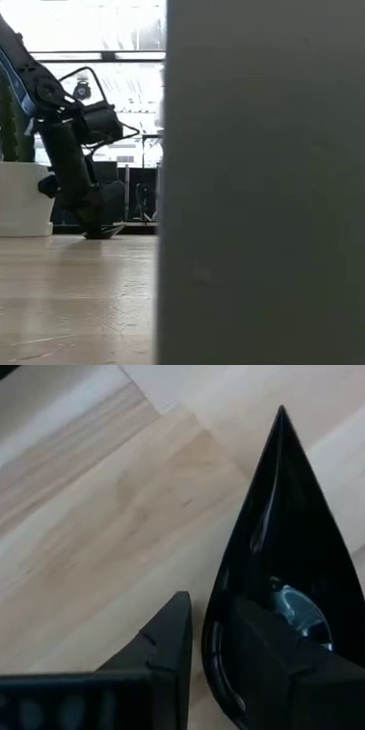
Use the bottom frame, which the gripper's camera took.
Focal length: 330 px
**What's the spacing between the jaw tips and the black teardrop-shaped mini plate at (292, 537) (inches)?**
1.4 inches

